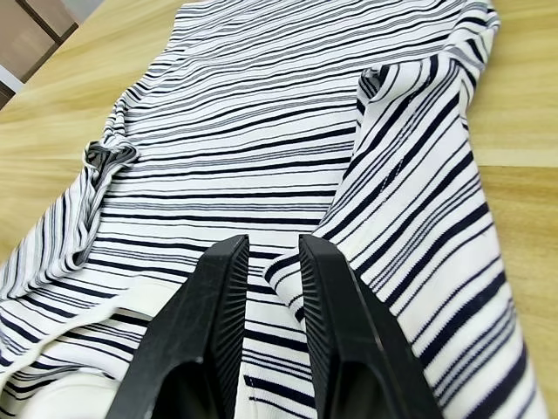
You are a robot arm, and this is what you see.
Prompt: depth check: the spot at pixel column 484, row 285 beyond the spot at pixel column 103, row 169?
Response: no

Prompt: Farther one, the spot at pixel column 225, row 338 or the spot at pixel column 286, row 48?
Response: the spot at pixel column 286, row 48

Prompt: How far do you reckon the spot at pixel column 511, row 382 is from the spot at pixel column 103, row 169?
Response: 12.7 in

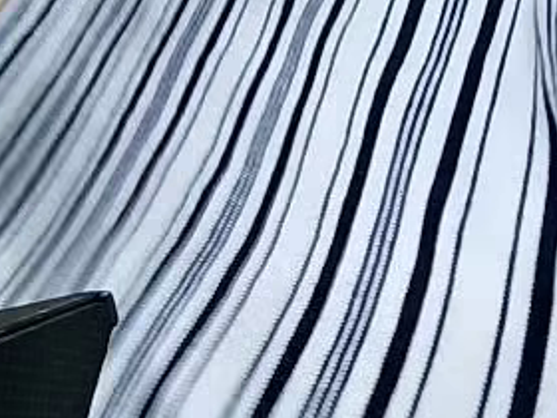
Prompt: depth check: the spot at pixel column 478, row 391 beyond the spot at pixel column 277, row 172?
Response: no

Prompt: Farther one, the spot at pixel column 154, row 130 or the spot at pixel column 444, row 200?
Response: the spot at pixel column 154, row 130

Prompt: How far do you reckon the spot at pixel column 315, row 136 is from the spot at pixel column 478, row 391?
Response: 3.1 in

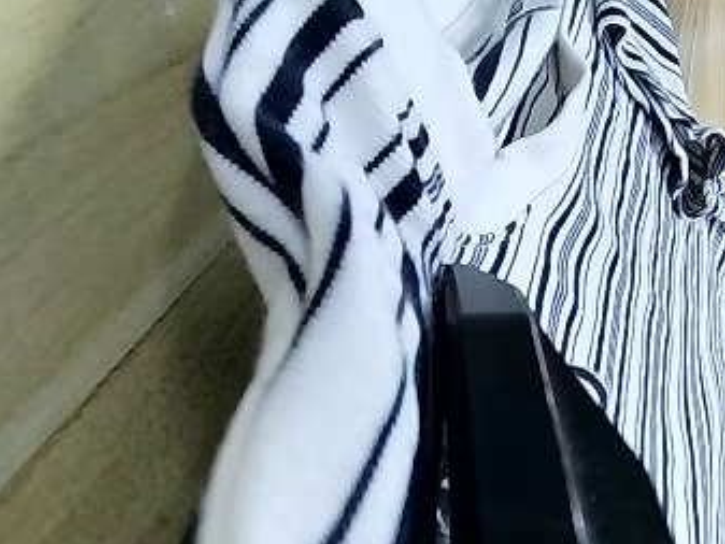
Prompt: How far do you reckon the spot at pixel column 22, row 216 is from the spot at pixel column 3, row 287?
Response: 0.3 in

